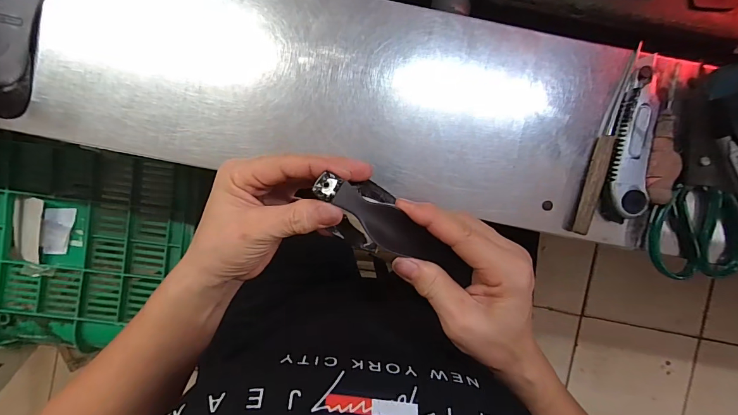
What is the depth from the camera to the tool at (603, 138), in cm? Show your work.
Edges: (633, 51), (579, 234)
True size across the line of sight ≈ 19.9 cm
Apparent size = √((633 - 579)² + (234 - 51)²) = 191 px
Focal length ≈ 380 px
Depth = focal length · true size / apparent size = 380 · 19.9 / 191 = 39.6 cm
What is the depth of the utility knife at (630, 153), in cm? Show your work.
Edges: (637, 68), (622, 223)
True size across the line of sight ≈ 16.0 cm
Apparent size = √((637 - 622)² + (223 - 68)²) = 156 px
Depth = focal length · true size / apparent size = 380 · 16.0 / 156 = 39.0 cm
